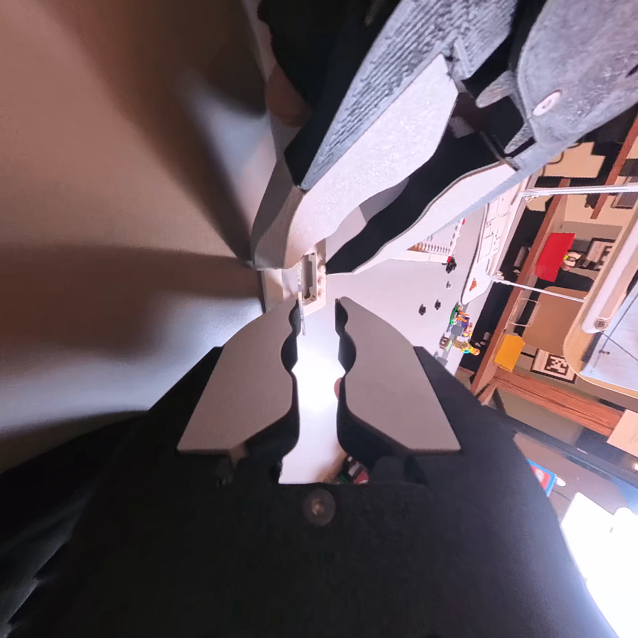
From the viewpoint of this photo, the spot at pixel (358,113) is 2.3 inches away.
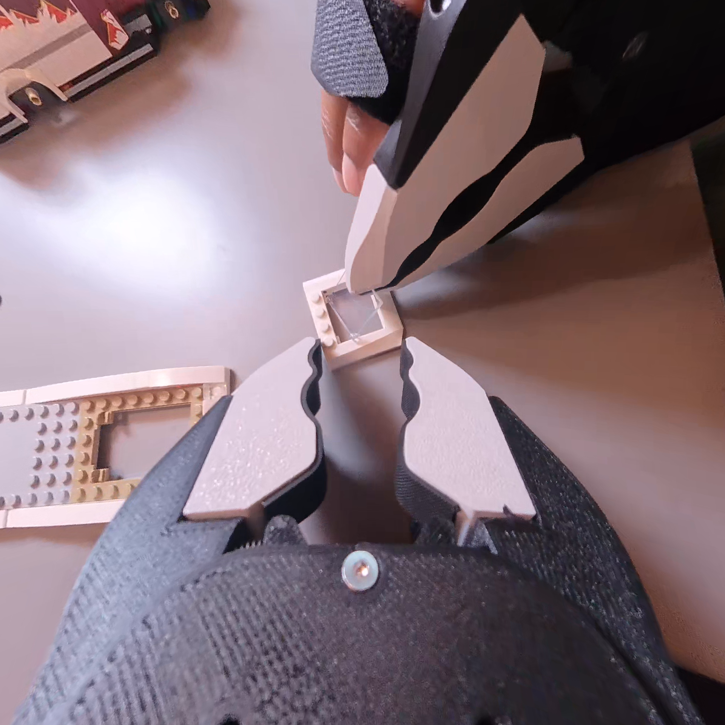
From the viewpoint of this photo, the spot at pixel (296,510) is 2.8 inches away.
